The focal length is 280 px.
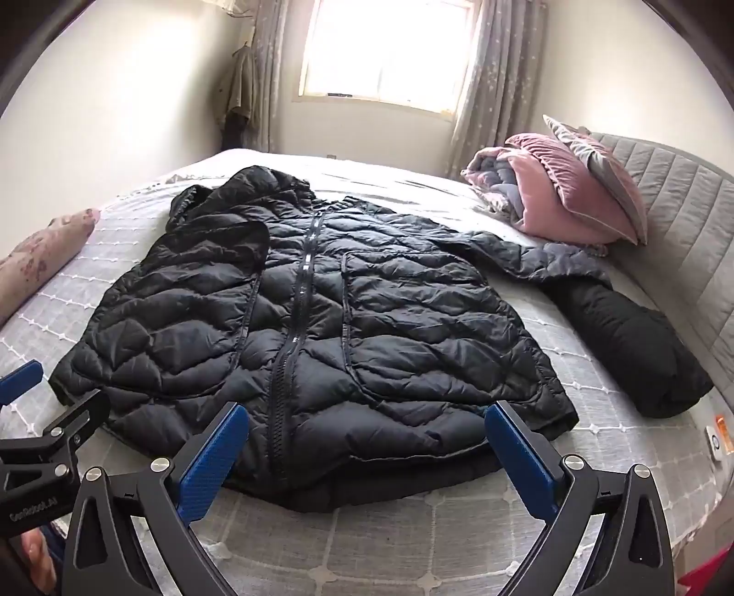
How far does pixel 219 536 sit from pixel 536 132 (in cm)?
277.4

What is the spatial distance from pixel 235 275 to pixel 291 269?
71mm

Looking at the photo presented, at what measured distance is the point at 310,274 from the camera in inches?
13.76

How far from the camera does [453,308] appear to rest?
0.328 m

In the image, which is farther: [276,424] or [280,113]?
[280,113]

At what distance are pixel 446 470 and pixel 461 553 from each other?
7.3 cm

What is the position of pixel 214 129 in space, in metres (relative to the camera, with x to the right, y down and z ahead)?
(-1.309, -1.632, 1.731)

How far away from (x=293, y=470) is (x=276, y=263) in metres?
0.278

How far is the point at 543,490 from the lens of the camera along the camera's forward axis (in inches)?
2.39

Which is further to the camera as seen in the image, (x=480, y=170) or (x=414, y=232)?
(x=480, y=170)

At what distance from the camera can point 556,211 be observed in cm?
77.3

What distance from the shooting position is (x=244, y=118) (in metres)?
1.757

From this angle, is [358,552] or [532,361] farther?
[532,361]

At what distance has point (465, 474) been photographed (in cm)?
20.2

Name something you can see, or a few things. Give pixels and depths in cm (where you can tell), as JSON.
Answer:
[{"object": "folded quilt", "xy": [560, 184], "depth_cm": 71.0}, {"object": "padded headboard", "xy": [687, 220]}, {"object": "black folded garment", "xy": [633, 348]}]

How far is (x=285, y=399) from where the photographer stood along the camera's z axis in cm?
19.3

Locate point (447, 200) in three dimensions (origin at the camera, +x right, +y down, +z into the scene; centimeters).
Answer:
(28.9, -46.2, 97.3)

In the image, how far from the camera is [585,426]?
0.266 meters
